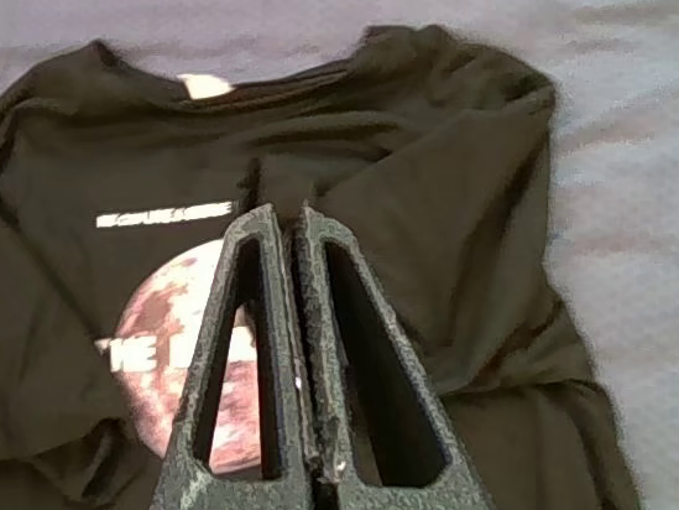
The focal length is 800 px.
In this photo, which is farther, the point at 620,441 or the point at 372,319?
the point at 620,441

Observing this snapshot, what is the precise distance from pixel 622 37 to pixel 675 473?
10.04 inches

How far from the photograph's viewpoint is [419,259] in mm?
463

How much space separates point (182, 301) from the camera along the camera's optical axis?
47.6cm

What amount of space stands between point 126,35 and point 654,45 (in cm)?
34.7

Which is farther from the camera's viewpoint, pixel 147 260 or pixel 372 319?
pixel 147 260

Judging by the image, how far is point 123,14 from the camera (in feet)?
1.865

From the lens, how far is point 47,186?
511mm

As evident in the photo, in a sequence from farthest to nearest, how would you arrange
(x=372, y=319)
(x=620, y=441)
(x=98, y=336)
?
(x=98, y=336) > (x=620, y=441) > (x=372, y=319)

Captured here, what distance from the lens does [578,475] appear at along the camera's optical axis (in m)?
0.410

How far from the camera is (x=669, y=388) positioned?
43.8 cm

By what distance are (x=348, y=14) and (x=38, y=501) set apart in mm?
367

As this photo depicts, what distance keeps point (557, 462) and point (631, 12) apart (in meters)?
0.278

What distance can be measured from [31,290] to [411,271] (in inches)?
9.32

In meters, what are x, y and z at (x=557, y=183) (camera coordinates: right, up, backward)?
(0.123, 0.041, -0.481)

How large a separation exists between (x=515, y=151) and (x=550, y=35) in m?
0.106

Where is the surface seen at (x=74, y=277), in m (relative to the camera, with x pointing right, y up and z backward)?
(-0.169, -0.015, -0.490)

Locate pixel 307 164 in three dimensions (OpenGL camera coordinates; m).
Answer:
(-0.022, 0.057, -0.498)

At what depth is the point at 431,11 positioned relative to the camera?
53.2 centimetres

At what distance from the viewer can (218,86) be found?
50.9 cm

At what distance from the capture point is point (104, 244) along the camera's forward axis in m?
0.495

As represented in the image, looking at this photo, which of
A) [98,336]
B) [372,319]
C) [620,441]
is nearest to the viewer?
[372,319]

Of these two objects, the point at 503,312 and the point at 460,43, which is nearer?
the point at 503,312
